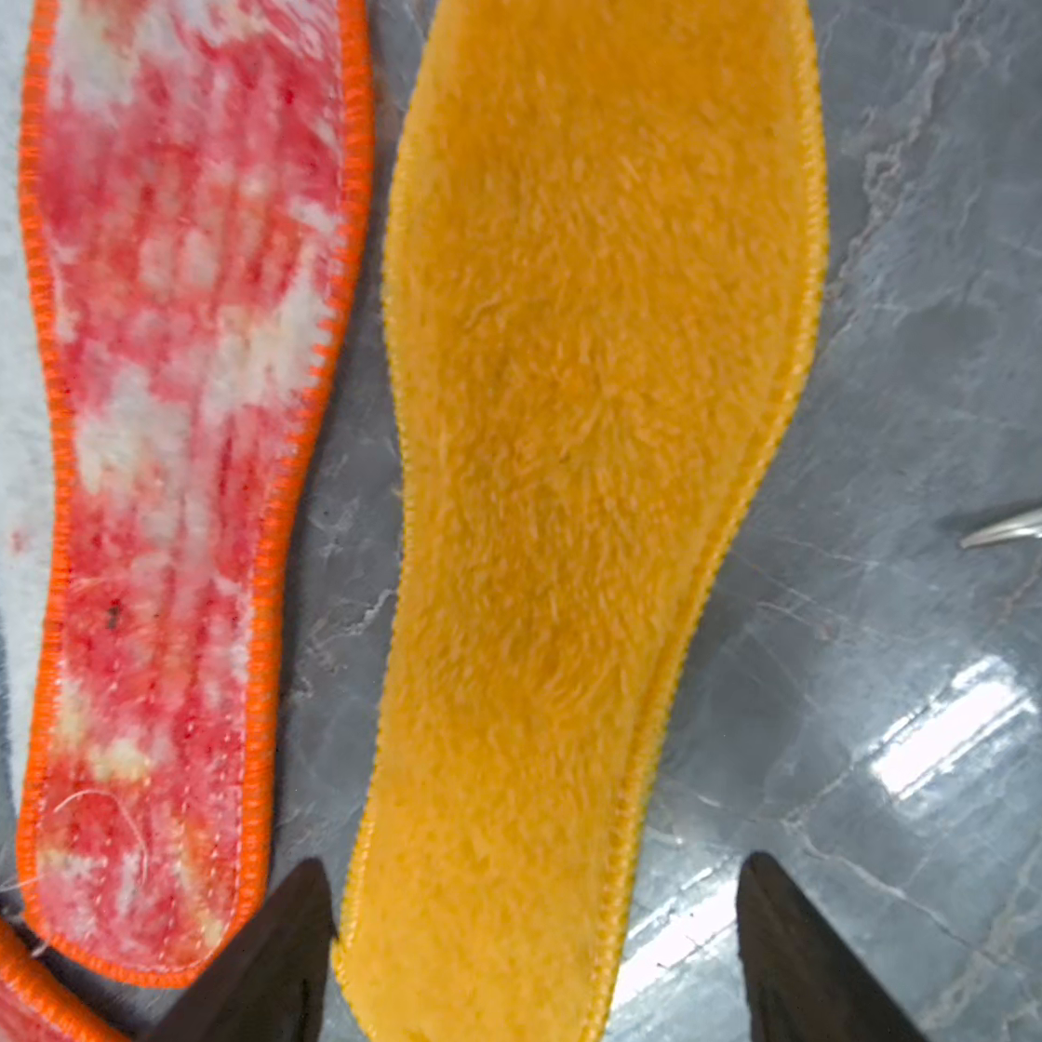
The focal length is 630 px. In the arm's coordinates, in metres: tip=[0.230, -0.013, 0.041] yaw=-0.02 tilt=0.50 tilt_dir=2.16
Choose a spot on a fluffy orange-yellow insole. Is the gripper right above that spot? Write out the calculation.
Fluffy orange-yellow insole: at (583, 435)
Going straight down, the gripper lands at: (569, 814)
Error right in the picture ≈ 0.002 m
Error up in the picture ≈ 0.068 m
Picture right, in the arm's axes = (cos(yaw), sin(yaw)) = (cos(-0.02), sin(-0.02)) = (1.000, -0.020)
Picture up, in the arm's axes = (-sin(yaw), cos(yaw)) = (0.020, 1.000)
Move = error right * picture right + error up * picture up = 0.002 * (1.000, -0.020) + 0.068 * (0.020, 1.000) = (0.003, 0.068) m
Goal = tip + move = (0.230, -0.013) + (0.003, 0.068) = (0.233, 0.055) m
Distance to move = sqrt(0.003^2 + 0.068^2) = 0.068 m
Lined up (within 0.02 m)? 0.068 >= 0.02, so no
